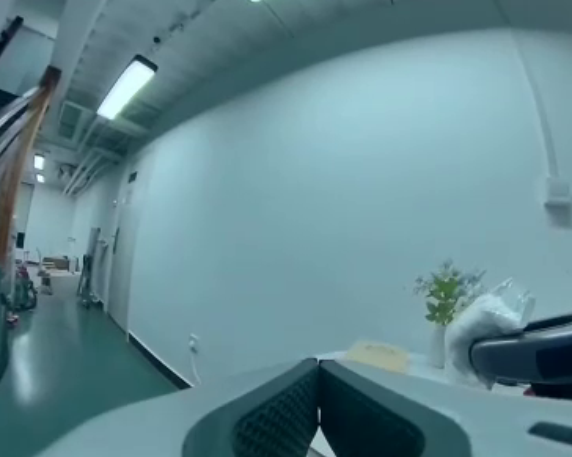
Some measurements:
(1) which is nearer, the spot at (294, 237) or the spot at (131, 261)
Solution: the spot at (294, 237)
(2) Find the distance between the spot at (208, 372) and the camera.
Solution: 127 cm
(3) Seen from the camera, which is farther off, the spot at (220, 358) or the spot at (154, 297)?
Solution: the spot at (154, 297)
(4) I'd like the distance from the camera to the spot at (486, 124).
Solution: 68 cm
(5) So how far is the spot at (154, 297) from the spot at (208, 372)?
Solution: 84 cm
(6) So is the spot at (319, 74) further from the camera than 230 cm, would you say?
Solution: no
